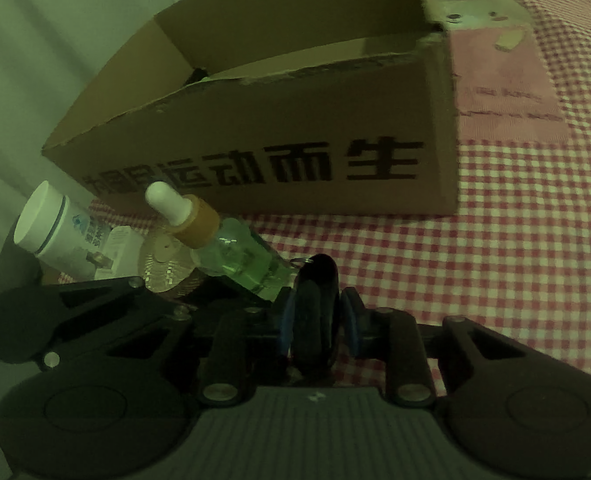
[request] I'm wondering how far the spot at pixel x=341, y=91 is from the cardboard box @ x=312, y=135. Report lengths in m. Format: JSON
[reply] {"value_m": 0.029}
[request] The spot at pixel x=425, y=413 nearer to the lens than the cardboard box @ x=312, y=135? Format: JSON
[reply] {"value": true}
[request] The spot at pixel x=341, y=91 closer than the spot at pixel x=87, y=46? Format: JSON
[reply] {"value": true}
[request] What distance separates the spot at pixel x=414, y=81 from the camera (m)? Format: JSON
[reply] {"value_m": 0.094}
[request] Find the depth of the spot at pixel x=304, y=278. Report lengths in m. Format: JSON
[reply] {"value_m": 0.157}
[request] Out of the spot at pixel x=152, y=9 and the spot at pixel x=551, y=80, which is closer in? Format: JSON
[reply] {"value": "spot at pixel x=551, y=80"}
